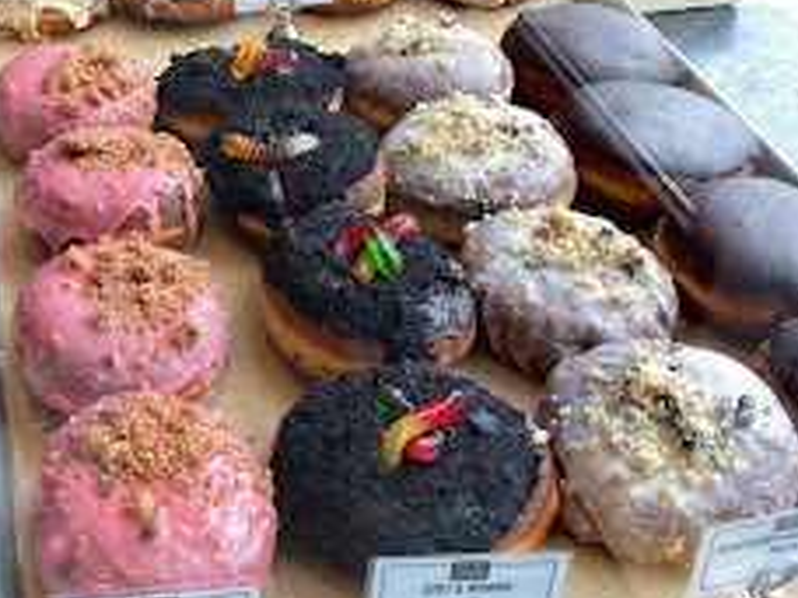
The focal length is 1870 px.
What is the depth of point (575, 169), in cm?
89.6
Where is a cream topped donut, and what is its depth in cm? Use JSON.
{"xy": [666, 449], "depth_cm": 70.1}
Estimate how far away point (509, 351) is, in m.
0.79
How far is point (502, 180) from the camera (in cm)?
85.4
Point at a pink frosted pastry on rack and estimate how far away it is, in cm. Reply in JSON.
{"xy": [152, 501], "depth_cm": 67.4}
